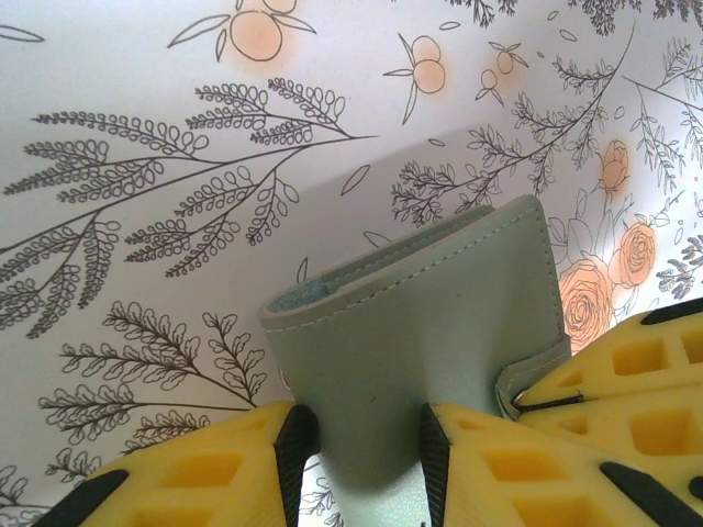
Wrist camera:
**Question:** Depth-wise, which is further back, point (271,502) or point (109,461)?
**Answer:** point (109,461)

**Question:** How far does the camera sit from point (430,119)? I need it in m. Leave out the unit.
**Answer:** 0.118

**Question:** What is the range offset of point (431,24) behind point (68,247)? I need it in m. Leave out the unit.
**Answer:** 0.036

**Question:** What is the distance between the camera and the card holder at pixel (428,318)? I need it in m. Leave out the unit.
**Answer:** 0.090

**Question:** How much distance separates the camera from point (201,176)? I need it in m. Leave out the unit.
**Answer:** 0.090

